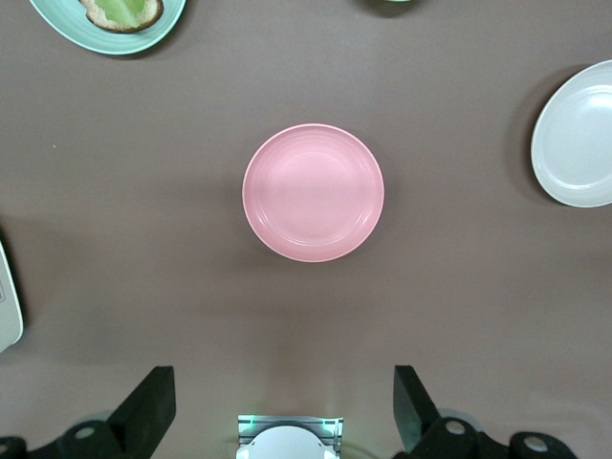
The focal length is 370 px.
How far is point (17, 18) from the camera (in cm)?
46.0
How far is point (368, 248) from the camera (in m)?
0.57
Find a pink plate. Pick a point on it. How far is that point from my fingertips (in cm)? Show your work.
Where the fingertips would meet: pixel (285, 373), depth ≈ 16.4 cm
Pink plate: pixel (313, 188), depth ≈ 53.5 cm
Ahead = object depth - fingertip depth = 53.5 - 16.4 = 37.1 cm
Right of the fingertips ≈ 1.6 cm
Down from the fingertips ≈ -12.6 cm
Total distance = sqrt(ahead^2 + right^2 + down^2) = sqrt(37.1^2 + 1.6^2 + (-12.6)^2) = 39.2 cm
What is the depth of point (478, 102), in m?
0.50
